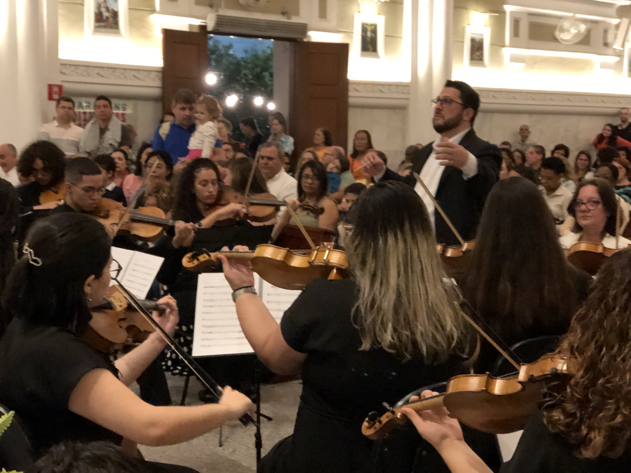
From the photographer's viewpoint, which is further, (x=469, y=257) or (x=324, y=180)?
(x=324, y=180)

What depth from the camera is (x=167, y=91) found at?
8.05m

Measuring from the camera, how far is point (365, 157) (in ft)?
9.95

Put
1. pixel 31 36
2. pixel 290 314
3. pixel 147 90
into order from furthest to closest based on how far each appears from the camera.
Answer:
pixel 147 90 > pixel 31 36 > pixel 290 314

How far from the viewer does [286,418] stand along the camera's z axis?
3250 millimetres

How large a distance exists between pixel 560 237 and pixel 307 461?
7.38 feet

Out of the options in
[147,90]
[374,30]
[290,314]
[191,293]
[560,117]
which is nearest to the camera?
[290,314]

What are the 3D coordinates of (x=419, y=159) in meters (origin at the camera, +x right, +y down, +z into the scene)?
(0.54, -0.41, 3.41)

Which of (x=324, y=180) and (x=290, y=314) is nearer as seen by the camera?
(x=290, y=314)

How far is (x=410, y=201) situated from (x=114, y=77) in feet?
22.5

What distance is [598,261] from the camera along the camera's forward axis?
2.87 m

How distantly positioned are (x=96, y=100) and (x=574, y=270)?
5.64m

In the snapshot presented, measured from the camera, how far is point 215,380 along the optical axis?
3357 millimetres

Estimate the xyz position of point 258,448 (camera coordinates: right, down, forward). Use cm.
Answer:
(-22, 83, 254)

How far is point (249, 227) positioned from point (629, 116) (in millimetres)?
9348

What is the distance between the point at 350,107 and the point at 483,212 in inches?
294

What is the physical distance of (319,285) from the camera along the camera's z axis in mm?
1636

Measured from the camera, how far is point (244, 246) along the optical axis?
7.65ft

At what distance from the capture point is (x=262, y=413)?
332cm

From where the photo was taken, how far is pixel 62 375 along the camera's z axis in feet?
4.61

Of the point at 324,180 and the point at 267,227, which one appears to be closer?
the point at 267,227

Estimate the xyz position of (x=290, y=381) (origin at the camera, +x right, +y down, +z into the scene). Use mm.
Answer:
(-142, 837, 3760)

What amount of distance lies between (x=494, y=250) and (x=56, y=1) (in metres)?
6.89
